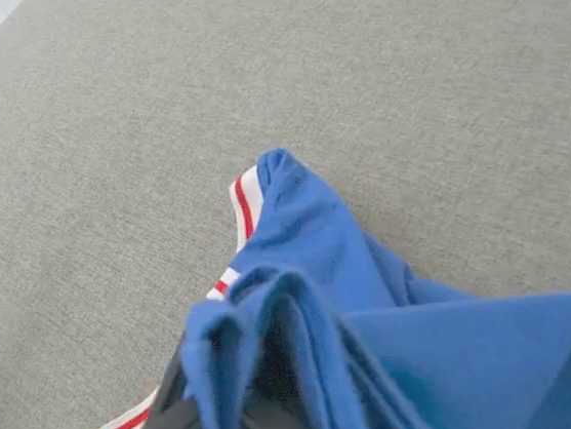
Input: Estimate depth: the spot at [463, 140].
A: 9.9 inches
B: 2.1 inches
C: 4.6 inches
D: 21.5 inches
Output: A
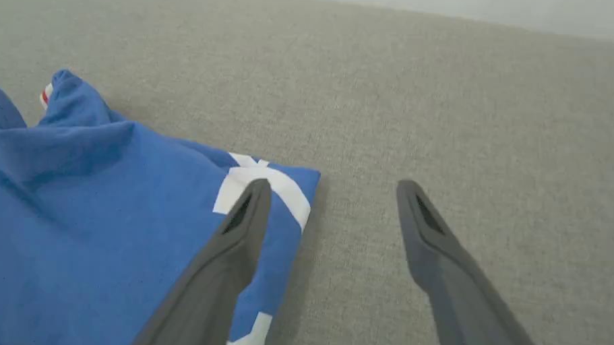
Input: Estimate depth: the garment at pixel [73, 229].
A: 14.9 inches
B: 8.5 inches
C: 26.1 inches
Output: B
